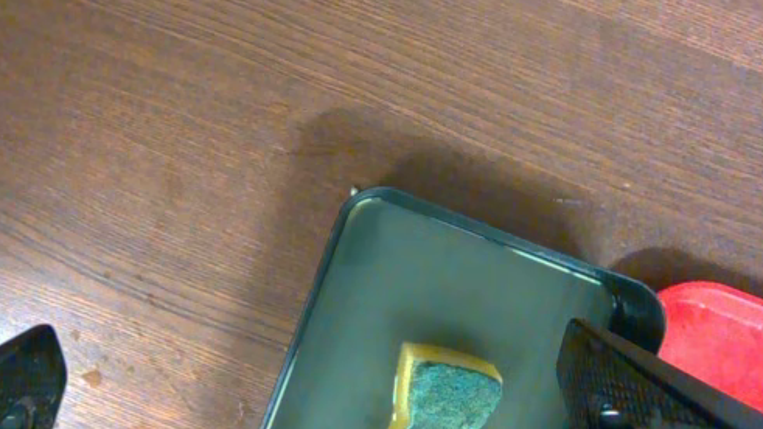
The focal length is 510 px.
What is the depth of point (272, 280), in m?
0.314
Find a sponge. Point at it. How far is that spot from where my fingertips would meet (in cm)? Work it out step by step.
Where the fingertips would meet: pixel (310, 350), depth ≈ 9.5 cm
Sponge: pixel (446, 383), depth ≈ 28.1 cm
Forward = object depth - fingertip depth = 28.1 - 9.5 = 18.6 cm
Right of the fingertips ≈ 7.4 cm
Down from the fingertips ≈ 8.4 cm
Distance = √(forward² + right² + down²) = √(18.6² + 7.4² + 8.4²) = 21.7 cm
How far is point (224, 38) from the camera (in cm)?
31.7
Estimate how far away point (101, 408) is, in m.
0.314
